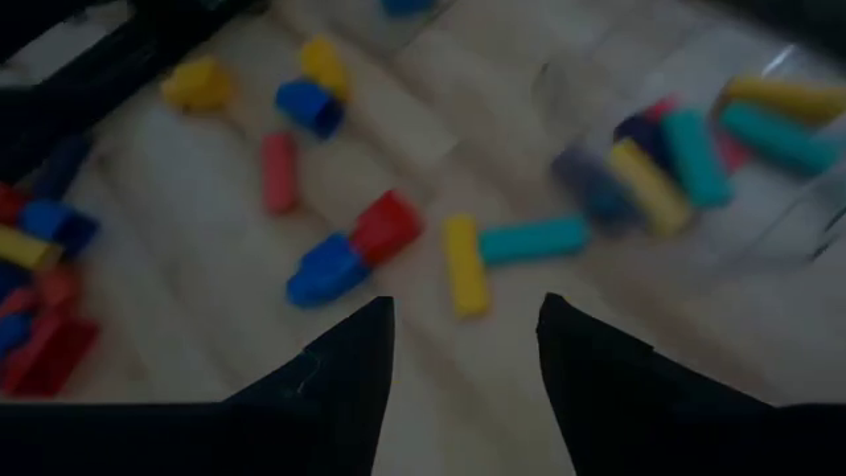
Which side of the gripper, from the camera's view, would a correct description put the cyan long block at (803, 152) on, left or right?
Answer: right
Which way, left or right in the camera's view, would the yellow long block at (471, 296) move if kicked on the side turned away from the cyan long block at (803, 152)?
Answer: right
Were the photo printed and hung upside down on a wall, which of the yellow long block at (471, 296) or the cyan long block at (803, 152) would be seen nearer the ceiling?
Answer: the yellow long block
